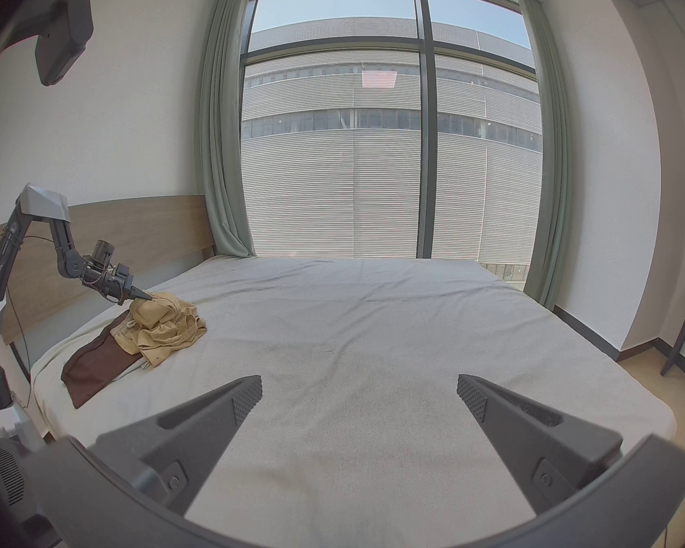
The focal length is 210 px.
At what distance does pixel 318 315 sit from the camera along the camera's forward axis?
0.710 m

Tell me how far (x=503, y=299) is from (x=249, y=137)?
1.916m

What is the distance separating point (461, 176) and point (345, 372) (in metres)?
1.457

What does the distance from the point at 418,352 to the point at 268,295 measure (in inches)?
24.67

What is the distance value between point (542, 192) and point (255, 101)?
2.254 metres

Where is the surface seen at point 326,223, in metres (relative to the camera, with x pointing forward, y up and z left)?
(1.543, 0.371, 0.122)

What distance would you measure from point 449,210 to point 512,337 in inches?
42.20

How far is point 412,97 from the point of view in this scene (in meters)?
1.212

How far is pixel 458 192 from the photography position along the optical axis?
4.234ft

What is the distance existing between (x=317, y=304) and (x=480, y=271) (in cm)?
99.4

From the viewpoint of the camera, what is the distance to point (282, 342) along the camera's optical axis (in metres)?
0.569

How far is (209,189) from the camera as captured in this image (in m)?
1.308

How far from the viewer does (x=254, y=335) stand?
59.7 centimetres

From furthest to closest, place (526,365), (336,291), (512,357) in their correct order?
1. (336,291)
2. (512,357)
3. (526,365)

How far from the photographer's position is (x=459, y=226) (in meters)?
1.359

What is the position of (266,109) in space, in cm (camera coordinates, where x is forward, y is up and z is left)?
(130.3, 123.0, 59.2)

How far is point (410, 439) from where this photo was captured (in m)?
0.287

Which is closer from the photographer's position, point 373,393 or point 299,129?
point 373,393

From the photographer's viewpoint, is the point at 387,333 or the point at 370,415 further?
the point at 387,333

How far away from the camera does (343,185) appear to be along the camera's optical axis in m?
1.456

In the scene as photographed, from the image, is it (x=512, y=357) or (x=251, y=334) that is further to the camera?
(x=251, y=334)

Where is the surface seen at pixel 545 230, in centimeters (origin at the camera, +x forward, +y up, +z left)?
(112.0, 31.2, -146.7)

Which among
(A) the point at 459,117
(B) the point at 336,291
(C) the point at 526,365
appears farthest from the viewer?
(A) the point at 459,117
